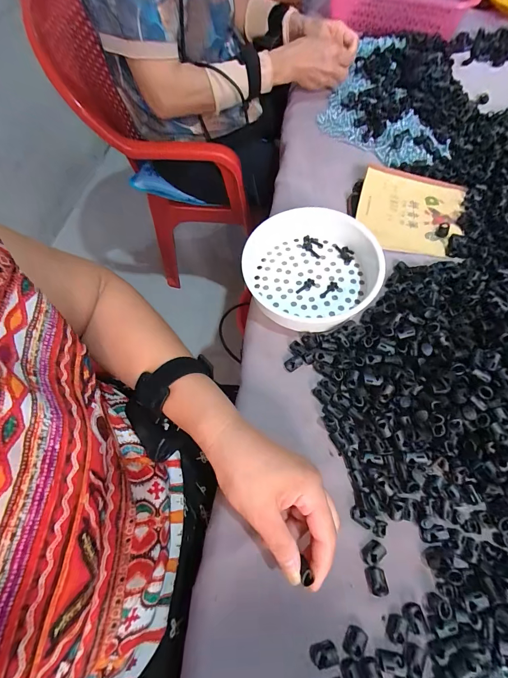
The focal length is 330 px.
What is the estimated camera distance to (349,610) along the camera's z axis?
0.919 feet

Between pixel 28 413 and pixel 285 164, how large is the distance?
0.528m

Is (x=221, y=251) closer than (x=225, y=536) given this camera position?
No

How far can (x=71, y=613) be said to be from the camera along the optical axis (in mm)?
200

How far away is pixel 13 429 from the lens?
0.623 ft

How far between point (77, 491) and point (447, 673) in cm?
31.3

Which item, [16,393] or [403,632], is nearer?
[16,393]

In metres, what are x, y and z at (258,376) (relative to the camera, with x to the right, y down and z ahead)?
(0.005, 0.043, 0.372)

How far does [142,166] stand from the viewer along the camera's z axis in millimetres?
757

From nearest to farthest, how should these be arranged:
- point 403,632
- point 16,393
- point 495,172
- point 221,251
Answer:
point 16,393 < point 403,632 < point 495,172 < point 221,251

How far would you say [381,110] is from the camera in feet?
1.787

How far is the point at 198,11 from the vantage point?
0.579 meters

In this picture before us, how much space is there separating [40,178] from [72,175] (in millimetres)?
161

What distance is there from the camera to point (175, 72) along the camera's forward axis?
50.0 centimetres

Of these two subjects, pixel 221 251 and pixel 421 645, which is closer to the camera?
pixel 421 645

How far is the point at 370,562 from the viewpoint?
28.9 centimetres

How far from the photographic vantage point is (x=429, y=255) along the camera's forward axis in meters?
0.438

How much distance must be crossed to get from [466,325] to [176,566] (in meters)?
0.409

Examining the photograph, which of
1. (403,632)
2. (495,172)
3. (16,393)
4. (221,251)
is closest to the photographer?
(16,393)

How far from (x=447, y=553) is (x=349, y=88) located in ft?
2.363

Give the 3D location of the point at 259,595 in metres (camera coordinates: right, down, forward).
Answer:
(0.005, 0.230, 0.292)

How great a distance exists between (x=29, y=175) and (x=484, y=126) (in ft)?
4.869

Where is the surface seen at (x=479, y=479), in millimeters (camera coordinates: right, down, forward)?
(218, 135, 314)
